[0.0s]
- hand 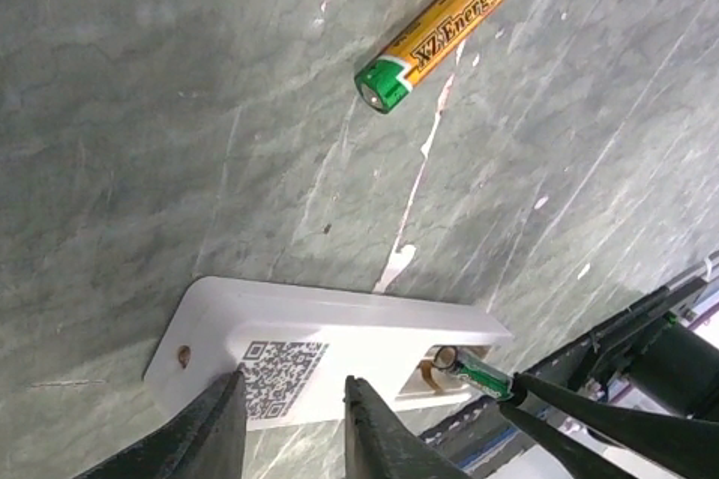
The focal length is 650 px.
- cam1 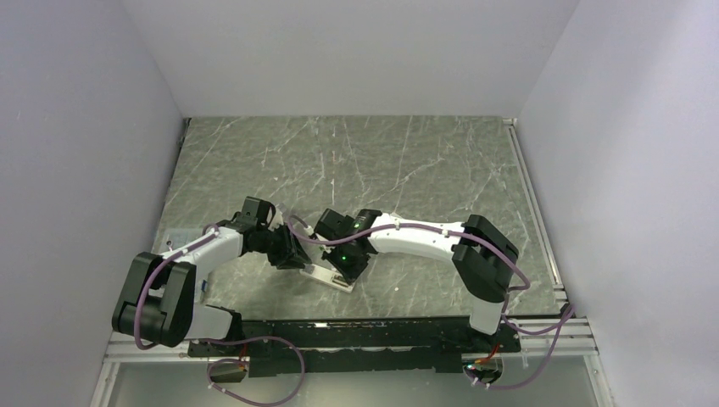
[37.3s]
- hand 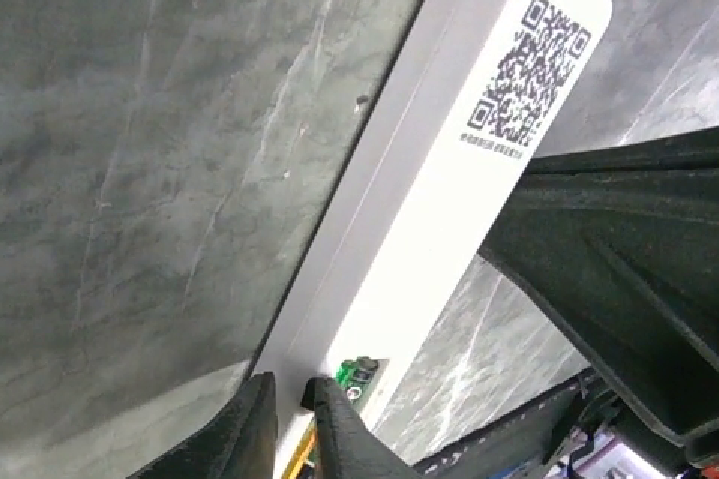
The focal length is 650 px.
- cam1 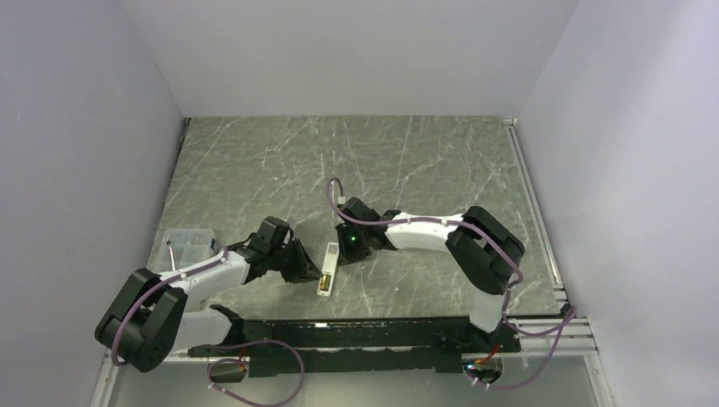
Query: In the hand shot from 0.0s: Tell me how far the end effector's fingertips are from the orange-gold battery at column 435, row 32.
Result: I'd put it at 8.5cm.
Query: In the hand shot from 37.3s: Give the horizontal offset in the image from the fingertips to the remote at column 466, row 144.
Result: Approximately 3.5cm to the right.
